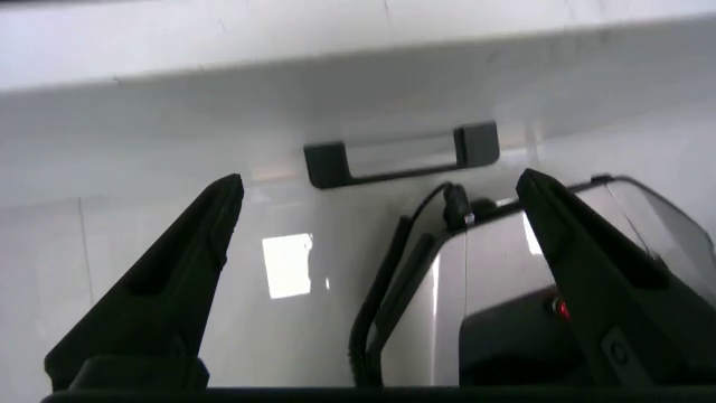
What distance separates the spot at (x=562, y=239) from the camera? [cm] It's 10.0 cm away.
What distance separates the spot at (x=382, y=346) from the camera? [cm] It's 40.4 cm away.
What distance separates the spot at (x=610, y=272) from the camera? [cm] It's 8.1 cm away.
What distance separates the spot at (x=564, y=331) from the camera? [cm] It's 42.9 cm away.
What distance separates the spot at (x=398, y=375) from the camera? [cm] It's 40.5 cm away.
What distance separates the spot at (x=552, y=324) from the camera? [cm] It's 42.6 cm away.
